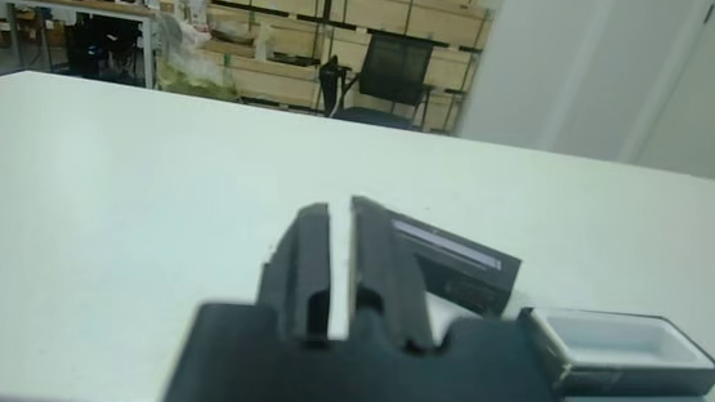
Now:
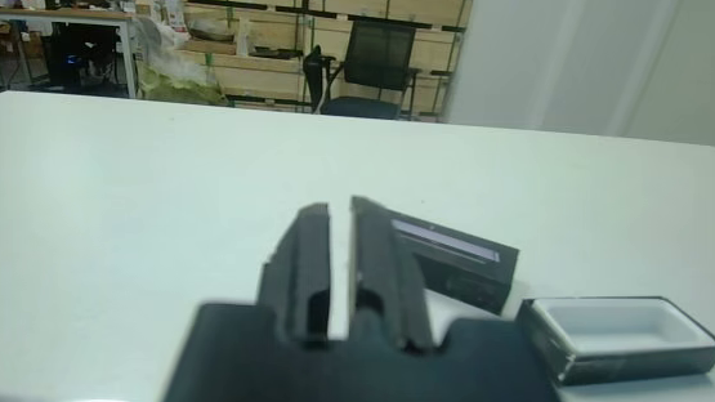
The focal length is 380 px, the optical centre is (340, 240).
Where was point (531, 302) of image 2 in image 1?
[530, 310]
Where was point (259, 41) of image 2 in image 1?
[278, 47]
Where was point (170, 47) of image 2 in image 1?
[191, 45]
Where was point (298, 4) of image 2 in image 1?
[319, 14]
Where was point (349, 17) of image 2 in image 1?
[368, 30]
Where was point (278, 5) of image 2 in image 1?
[300, 14]
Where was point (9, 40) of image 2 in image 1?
[33, 27]
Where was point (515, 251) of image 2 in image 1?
[518, 261]
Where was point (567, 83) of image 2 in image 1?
[579, 110]
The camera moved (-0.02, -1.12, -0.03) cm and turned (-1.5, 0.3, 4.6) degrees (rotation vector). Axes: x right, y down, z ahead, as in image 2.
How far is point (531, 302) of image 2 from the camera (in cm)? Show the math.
Same point in image 1: (530, 310)
Lens distortion: small
Without the rotation = (530, 310) rotated by (1.5, -0.3, -4.6) degrees = (531, 284)
Disparity in y = 284 - 302 = -18 px
Pixels from centre = 284 - 240 = 44 px
Depth = (focal length * move down - pixels from centre * move ahead) / disparity = (380 * (-1.12) - 44 * (-0.03)) / (-18) = (-425.6 - (-1.32)) / (-18) = -424.28 / (-18) = 23.6 cm
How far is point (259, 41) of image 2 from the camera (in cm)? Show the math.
Same point in image 1: (278, 47)
Lens distortion: small
Without the rotation = (278, 47) rotated by (1.5, -0.3, -4.6) degrees = (259, 40)
Disparity in y = 40 - 41 = -1 px, too small to triangulate
Estimated depth ~ 284.8 cm
